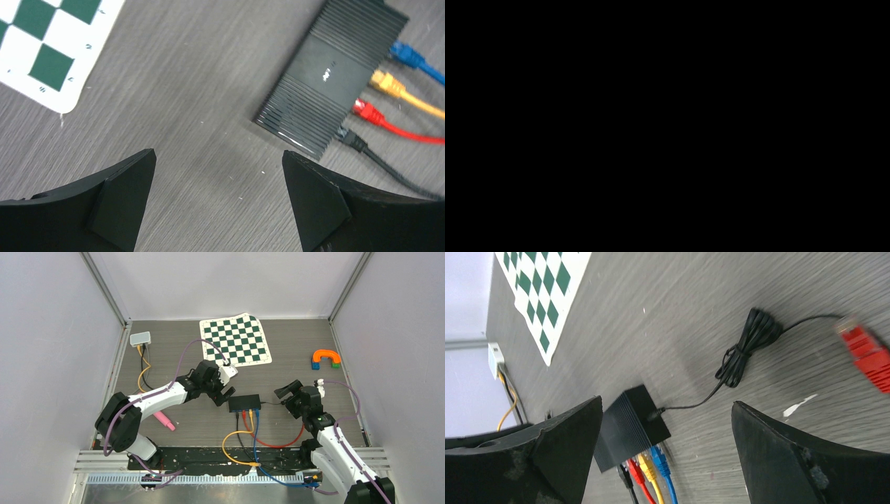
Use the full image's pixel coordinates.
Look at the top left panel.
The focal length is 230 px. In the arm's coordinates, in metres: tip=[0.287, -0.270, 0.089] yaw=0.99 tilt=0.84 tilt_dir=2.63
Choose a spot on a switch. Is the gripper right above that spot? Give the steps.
Switch: at (330, 73)
Going straight down, the gripper lands at: (224, 142)
Gap right in the image: about 0.092 m
Gap up in the image: about 0.062 m
Image right, in the arm's axes = (cos(yaw), sin(yaw)) = (cos(0.99), sin(0.99)) = (0.549, 0.836)
Image up, in the arm's axes = (-sin(yaw), cos(yaw)) = (-0.836, 0.549)
Move = gap right * image right + gap up * image up = 0.092 * (0.549, 0.836) + 0.062 * (-0.836, 0.549) = (-0.001, 0.111) m
New position = tip + move = (0.287, -0.270) + (-0.001, 0.111) = (0.286, -0.159) m
Length of the move = sqrt((-0.001)^2 + 0.111^2) = 0.111 m
Lined up (within 0.02 m)? 0.111 >= 0.02, so no
